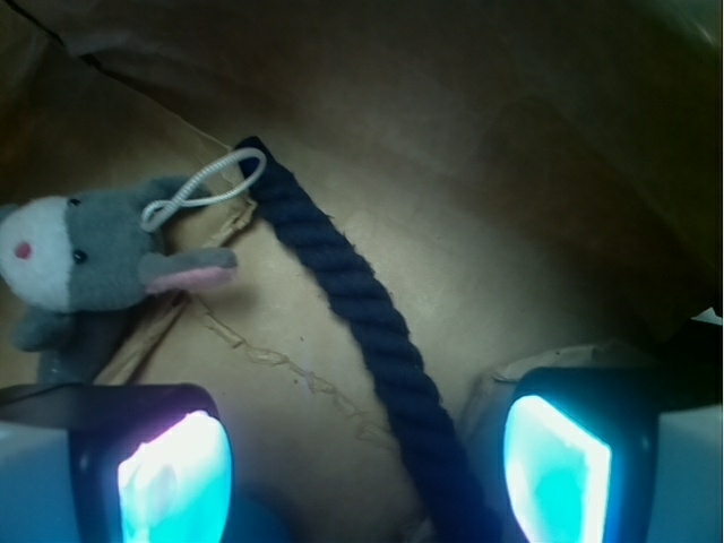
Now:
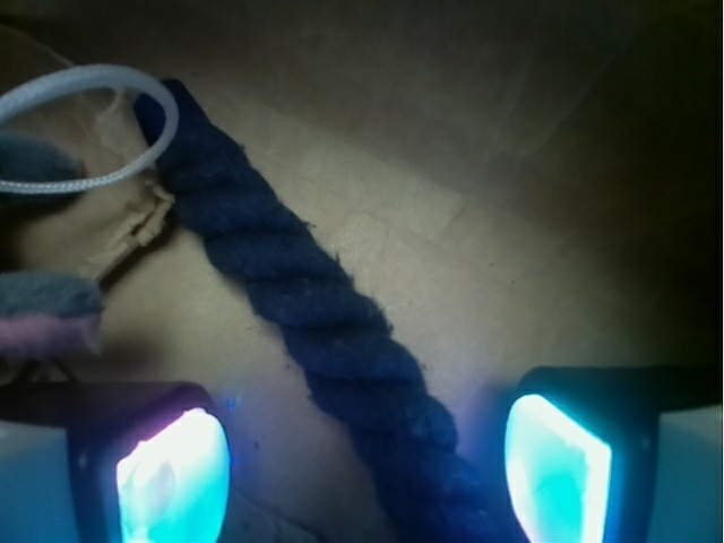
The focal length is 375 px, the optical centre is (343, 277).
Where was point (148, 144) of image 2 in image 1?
[244, 176]
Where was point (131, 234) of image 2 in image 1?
[233, 223]
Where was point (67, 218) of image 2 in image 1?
[198, 216]
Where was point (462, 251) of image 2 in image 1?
[420, 230]
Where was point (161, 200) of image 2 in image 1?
[250, 204]
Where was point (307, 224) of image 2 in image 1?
[329, 216]
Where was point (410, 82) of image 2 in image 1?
[385, 133]
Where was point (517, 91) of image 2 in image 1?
[443, 138]
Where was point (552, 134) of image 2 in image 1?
[466, 161]
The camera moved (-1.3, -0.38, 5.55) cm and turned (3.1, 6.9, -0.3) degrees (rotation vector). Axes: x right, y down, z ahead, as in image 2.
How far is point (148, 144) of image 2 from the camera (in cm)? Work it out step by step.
In image 1: (244, 176)
Lens distortion: small
Corrected for the turn = (244, 176) rotated by (-3.1, -6.9, 0.3) degrees = (196, 193)
Parallax in y = 193 − 144 = 49 px
Pixels from centre = 193 − 277 = -84 px
Depth = (focal length × move down − pixels from centre × move ahead) ÷ parallax = (375 × (-0.38) − (-84) × 5.55) ÷ 49 = (-142.5 − (-466.2)) ÷ 49 = 323.7 ÷ 49 = 6.6 cm
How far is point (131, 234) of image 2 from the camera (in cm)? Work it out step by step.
In image 1: (233, 223)
Lens distortion: small
Corrected for the turn = (233, 223) rotated by (-3.1, -6.9, 0.3) degrees = (183, 241)
Parallax in x = 183 − 131 = 52 px
Pixels from centre = 183 − 343 = -160 px
Depth = (focal length × move right − pixels from centre × move ahead) ÷ parallax = (375 × (-1.3) − (-160) × 5.55) ÷ 52 = (-487.5 − (-888)) ÷ 52 = 400.5 ÷ 52 = 7.7 cm
